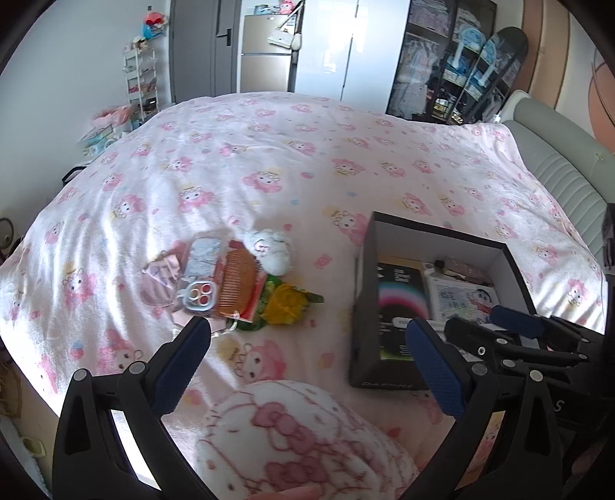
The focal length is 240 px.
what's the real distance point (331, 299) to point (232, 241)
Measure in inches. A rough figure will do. roughly 8in
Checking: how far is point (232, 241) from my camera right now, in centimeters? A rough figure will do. Somewhere near 40cm.
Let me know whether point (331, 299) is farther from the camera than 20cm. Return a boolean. True
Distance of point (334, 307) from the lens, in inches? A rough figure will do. 14in.
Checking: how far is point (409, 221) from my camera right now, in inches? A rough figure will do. The camera is 14in from point (409, 221).
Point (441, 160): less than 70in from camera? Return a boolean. True
